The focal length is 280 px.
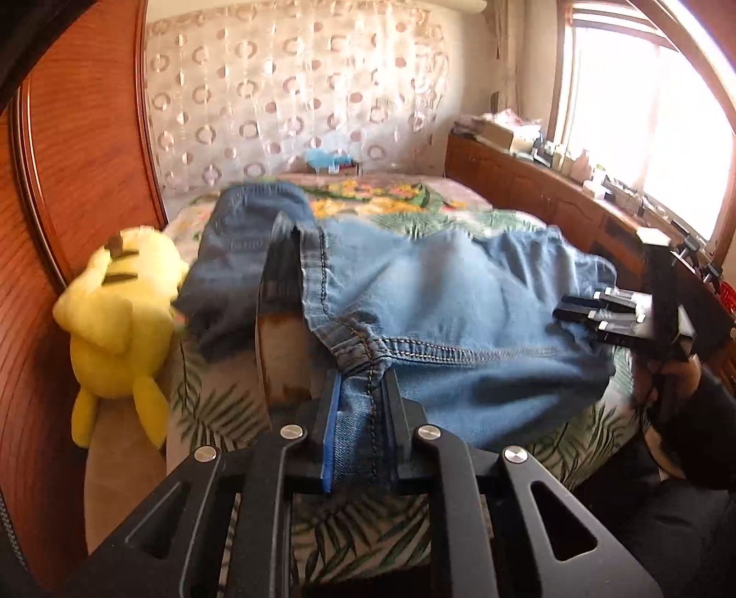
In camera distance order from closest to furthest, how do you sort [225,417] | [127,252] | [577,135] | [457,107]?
[225,417], [127,252], [577,135], [457,107]

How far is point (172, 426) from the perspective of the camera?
18.5 centimetres

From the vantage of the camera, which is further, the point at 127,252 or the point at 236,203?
the point at 127,252

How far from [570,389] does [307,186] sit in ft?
4.543

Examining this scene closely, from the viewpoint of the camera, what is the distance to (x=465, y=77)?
162.6 centimetres

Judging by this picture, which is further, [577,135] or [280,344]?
[577,135]

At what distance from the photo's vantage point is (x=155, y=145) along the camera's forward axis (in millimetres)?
1350

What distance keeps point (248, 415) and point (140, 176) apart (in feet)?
3.566

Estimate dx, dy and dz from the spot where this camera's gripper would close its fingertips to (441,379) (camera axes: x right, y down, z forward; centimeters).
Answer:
(4.5, 0.4, 2.2)

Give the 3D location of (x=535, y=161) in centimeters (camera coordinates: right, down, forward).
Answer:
(117.2, -100.3, 147.3)

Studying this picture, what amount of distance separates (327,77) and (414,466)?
85.73 inches

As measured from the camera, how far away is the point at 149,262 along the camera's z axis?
46.0 centimetres

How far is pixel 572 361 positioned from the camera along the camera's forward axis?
209 millimetres

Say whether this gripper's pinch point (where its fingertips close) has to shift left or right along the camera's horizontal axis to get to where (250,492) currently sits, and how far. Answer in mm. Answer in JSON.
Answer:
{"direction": "left", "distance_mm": 25}

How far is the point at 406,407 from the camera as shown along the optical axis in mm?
90

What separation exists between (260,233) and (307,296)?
18.6cm

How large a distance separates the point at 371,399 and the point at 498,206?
202.6 centimetres

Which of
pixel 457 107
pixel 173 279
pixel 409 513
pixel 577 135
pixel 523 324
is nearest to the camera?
pixel 409 513

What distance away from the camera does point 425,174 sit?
2127 millimetres

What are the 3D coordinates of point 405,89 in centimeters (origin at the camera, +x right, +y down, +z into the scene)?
(31.9, -162.9, 163.0)

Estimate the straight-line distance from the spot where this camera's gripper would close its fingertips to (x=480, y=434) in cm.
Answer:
8.6

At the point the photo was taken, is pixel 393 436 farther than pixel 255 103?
No

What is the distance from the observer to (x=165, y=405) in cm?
35.9

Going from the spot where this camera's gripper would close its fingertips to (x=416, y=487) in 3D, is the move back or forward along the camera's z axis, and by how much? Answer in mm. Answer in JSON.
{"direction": "back", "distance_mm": 68}

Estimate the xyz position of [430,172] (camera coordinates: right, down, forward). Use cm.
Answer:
(56.8, -113.5, 212.9)

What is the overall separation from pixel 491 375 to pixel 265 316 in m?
0.161

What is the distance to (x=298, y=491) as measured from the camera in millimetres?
62
